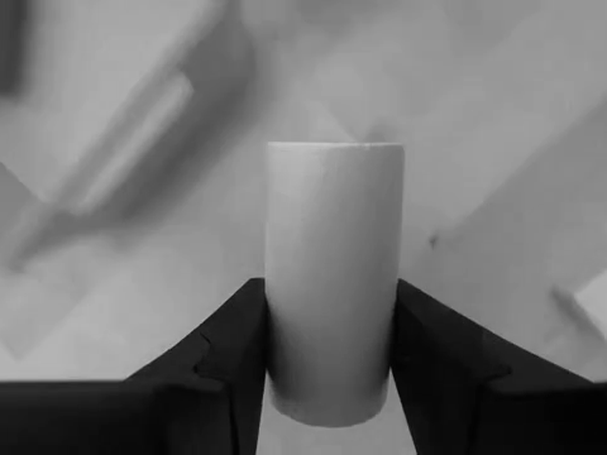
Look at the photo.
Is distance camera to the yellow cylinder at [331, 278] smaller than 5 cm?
No.
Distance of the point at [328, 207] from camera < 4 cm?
No.
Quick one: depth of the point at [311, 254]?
Roughly 8.0 cm.
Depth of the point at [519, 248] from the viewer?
Roughly 18.6 cm.
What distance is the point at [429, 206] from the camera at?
Roughly 18.5 cm.
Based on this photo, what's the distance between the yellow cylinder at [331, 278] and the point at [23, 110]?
Roughly 18.7 cm.
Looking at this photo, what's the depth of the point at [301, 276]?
Roughly 8.2 cm.
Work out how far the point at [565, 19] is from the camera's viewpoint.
Roughly 17.7 cm.
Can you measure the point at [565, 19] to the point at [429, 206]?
Roughly 9.6 cm.
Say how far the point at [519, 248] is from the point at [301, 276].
Roughly 14.1 cm.
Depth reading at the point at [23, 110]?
Roughly 18.7 cm.
